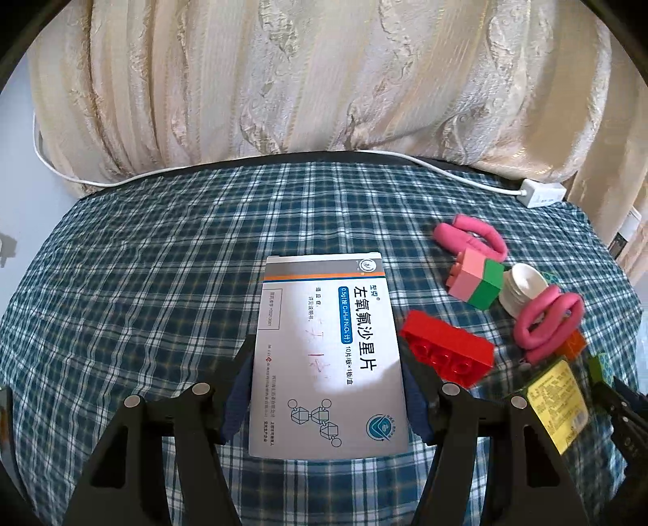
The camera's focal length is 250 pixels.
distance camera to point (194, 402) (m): 0.065
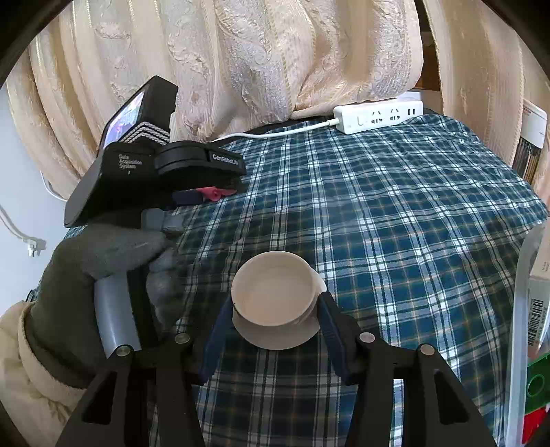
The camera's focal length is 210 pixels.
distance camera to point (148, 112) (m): 0.100
